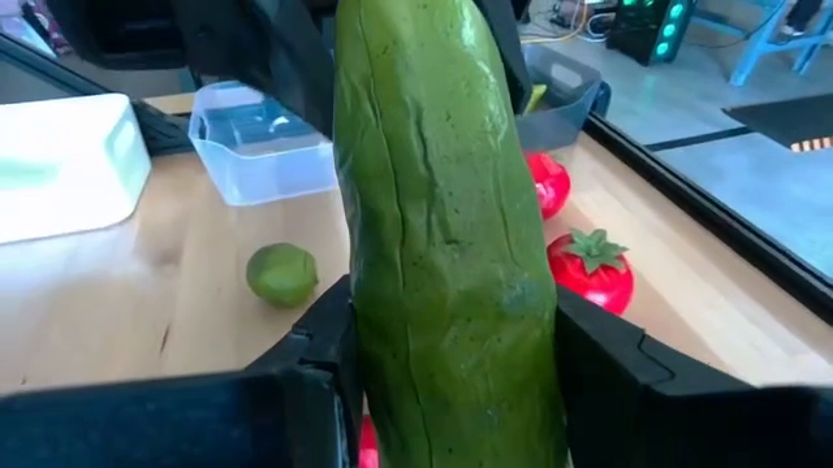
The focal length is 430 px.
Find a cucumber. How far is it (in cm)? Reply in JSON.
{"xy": [444, 234], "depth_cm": 8.0}
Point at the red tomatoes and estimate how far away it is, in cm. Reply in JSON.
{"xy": [592, 269], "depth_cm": 28.4}
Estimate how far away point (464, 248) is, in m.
0.080
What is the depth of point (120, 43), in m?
0.144
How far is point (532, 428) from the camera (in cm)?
8.0
